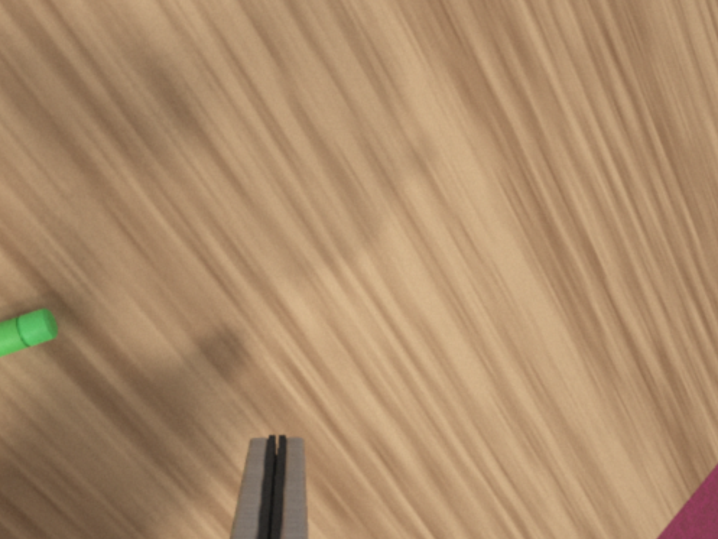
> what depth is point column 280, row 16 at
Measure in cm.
Approx. 18.3 cm.
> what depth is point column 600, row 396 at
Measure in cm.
Approx. 28.6 cm.
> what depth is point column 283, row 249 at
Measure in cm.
Approx. 19.4 cm.
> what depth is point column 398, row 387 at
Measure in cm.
Approx. 22.5 cm.
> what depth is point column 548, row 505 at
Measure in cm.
Approx. 27.7 cm.
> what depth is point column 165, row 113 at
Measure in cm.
Approx. 16.8 cm.
